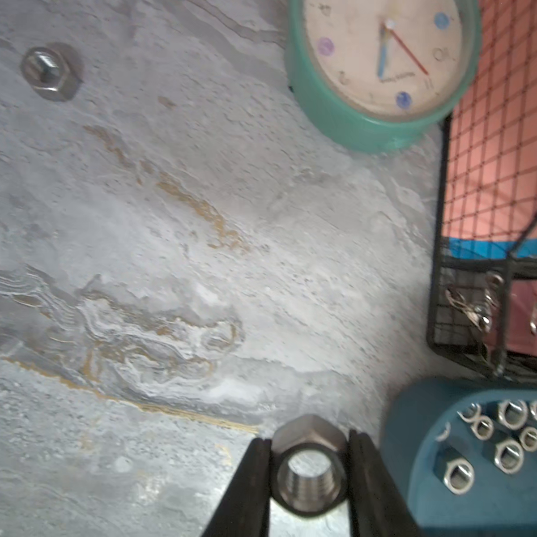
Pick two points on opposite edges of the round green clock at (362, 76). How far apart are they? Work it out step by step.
Actual span ≈ 11.9 cm
Edges: (287, 76), (474, 76)
Span in pixels = 474 - 287 = 187 px
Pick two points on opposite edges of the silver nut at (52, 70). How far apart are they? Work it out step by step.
Actual span ≈ 2.4 cm
Edges: (33, 88), (65, 60)
Span in pixels = sqrt((65 - 33)^2 + (88 - 60)^2) = 43 px
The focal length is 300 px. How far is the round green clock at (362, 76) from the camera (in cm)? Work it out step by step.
Distance from the camera = focal length * actual span / span in pixels = 300 * 11.9 / 187 = 19.1 cm
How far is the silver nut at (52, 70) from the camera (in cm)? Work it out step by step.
Distance from the camera = focal length * actual span / span in pixels = 300 * 2.4 / 43 = 16.7 cm
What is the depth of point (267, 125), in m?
0.207
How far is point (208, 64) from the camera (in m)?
0.201
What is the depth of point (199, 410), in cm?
20.0
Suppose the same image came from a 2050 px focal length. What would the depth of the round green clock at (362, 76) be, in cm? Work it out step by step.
Distance from the camera = focal length * actual span / span in pixels = 2050 * 11.9 / 187 = 130.5 cm
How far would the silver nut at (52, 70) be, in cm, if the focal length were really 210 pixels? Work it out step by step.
Distance from the camera = focal length * actual span / span in pixels = 210 * 2.4 / 43 = 11.7 cm
